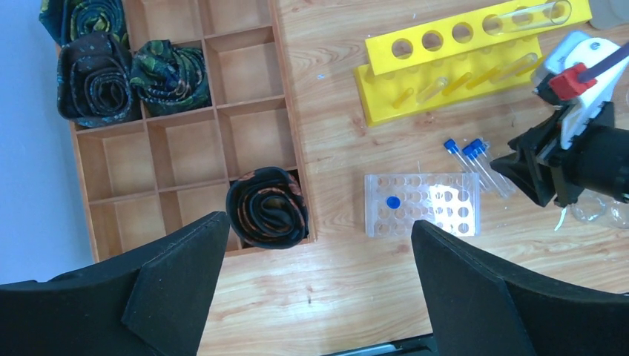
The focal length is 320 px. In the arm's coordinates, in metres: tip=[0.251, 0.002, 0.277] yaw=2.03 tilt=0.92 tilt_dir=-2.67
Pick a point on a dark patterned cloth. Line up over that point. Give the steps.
Dark patterned cloth: at (267, 211)
Spot straight below the gripper: (325, 205)
Error right in the image ≈ -0.064 m
Error up in the image ≈ -0.007 m
Image right, in the arm's axes = (cos(yaw), sin(yaw)) = (cos(2.03), sin(2.03)) = (-0.443, 0.896)
Image up, in the arm's axes = (-sin(yaw), cos(yaw)) = (-0.896, -0.443)
Move = error right × image right + error up × image up = -0.064 × (-0.443, 0.896) + (-0.007) × (-0.896, -0.443) = (0.035, -0.054) m
New position = tip + move = (0.251, 0.002) + (0.035, -0.054) = (0.286, -0.052) m
Distance to move = √(0.035² + (-0.054)²) = 0.064 m
Lined up before the move (within 0.02 m)? 0.064 ≥ 0.02, so no
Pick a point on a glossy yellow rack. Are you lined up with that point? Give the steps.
Glossy yellow rack: at (472, 64)
Spot straight below the gripper: (325, 205)
Error right in the image ≈ 0.182 m
Error up in the image ≈ 0.179 m
Image right, in the arm's axes = (cos(yaw), sin(yaw)) = (cos(2.03), sin(2.03)) = (-0.443, 0.896)
Image up, in the arm's axes = (-sin(yaw), cos(yaw)) = (-0.896, -0.443)
Move = error right × image right + error up × image up = 0.182 × (-0.443, 0.896) + 0.179 × (-0.896, -0.443) = (-0.241, 0.084) m
New position = tip + move = (0.251, 0.002) + (-0.241, 0.084) = (0.010, 0.086) m
Distance to move = √((-0.241)² + 0.084²) = 0.255 m
Lined up (within 0.02 m)? 0.255 ≥ 0.02, so no
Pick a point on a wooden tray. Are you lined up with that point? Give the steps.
Wooden tray: at (160, 163)
Spot straight below the gripper: (325, 205)
Error right in the image ≈ -0.201 m
Error up in the image ≈ 0.048 m
Image right, in the arm's axes = (cos(yaw), sin(yaw)) = (cos(2.03), sin(2.03)) = (-0.443, 0.896)
Image up, in the arm's axes = (-sin(yaw), cos(yaw)) = (-0.896, -0.443)
Move = error right × image right + error up × image up = -0.201 × (-0.443, 0.896) + 0.048 × (-0.896, -0.443) = (0.046, -0.201) m
New position = tip + move = (0.251, 0.002) + (0.046, -0.201) = (0.297, -0.199) m
Distance to move = √(0.046² + (-0.201)²) = 0.206 m
Lined up (within 0.02 m)? 0.206 ≥ 0.02, so no
